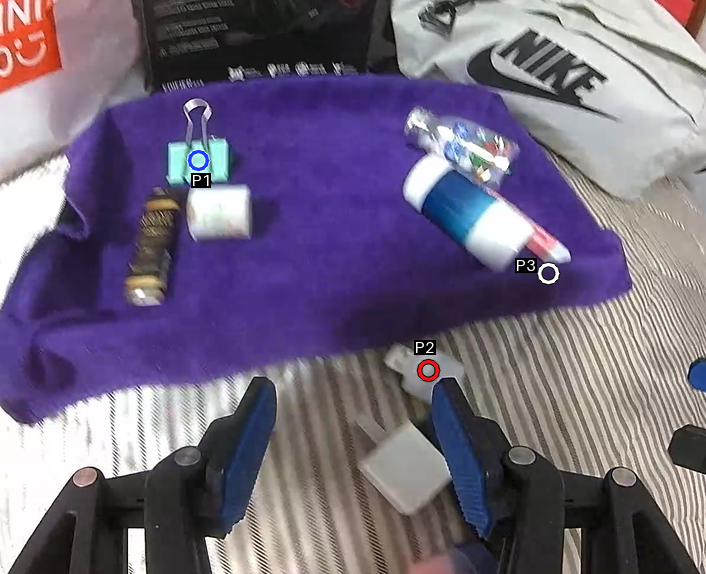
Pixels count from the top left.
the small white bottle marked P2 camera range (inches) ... 5.9
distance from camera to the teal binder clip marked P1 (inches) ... 8.4
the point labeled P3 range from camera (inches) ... 6.6
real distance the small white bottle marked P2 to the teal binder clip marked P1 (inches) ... 7.4
